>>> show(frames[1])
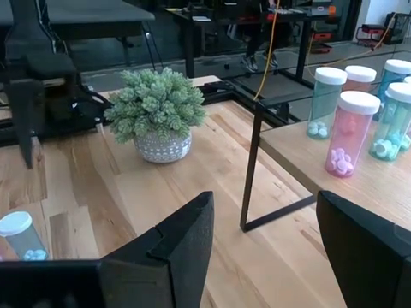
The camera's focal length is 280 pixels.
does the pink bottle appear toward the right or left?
right
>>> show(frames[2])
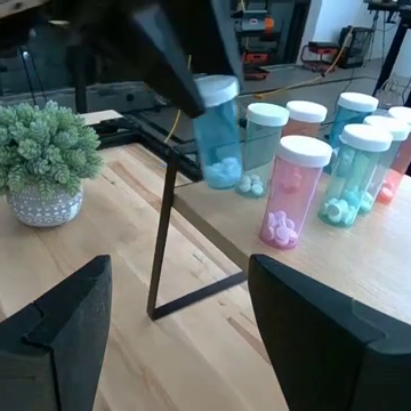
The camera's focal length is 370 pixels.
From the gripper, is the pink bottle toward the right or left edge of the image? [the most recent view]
right
